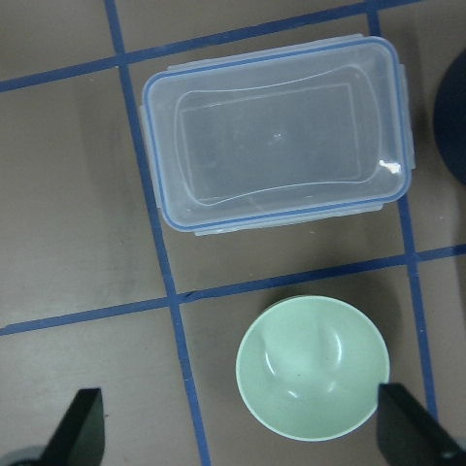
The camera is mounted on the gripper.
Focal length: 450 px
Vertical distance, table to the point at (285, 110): 51 millimeters
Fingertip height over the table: 292 millimeters
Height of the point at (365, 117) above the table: 62 millimeters
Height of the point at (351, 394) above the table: 27 millimeters
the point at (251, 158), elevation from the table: 58 millimeters
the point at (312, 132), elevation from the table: 53 millimeters
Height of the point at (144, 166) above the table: 0 millimeters
